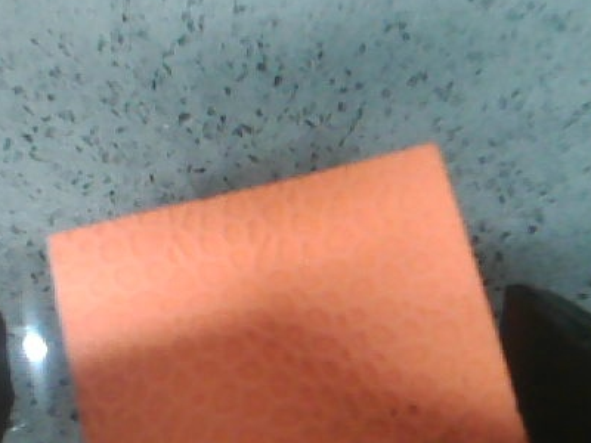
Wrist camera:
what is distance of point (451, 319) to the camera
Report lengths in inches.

Point (451, 319) sits about 4.1 inches away.

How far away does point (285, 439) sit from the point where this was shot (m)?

It's roughly 0.099 metres from the lens.

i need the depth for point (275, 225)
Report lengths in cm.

That's 10.5 centimetres.

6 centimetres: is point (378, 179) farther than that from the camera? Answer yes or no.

Yes

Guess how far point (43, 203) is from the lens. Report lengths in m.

Somewhere near 0.167 metres.

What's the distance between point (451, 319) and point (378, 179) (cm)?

approx 2.2 centimetres

